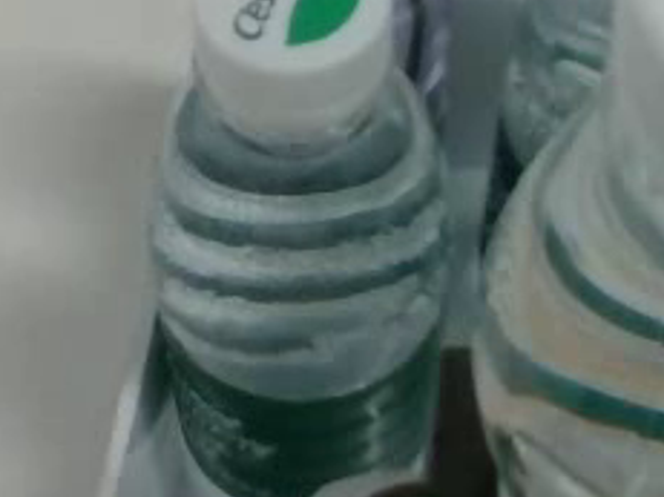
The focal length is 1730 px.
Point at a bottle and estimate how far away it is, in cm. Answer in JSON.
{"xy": [303, 202], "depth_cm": 29.5}
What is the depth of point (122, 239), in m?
0.466
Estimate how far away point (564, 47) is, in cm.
33.9
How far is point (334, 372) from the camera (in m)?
0.331
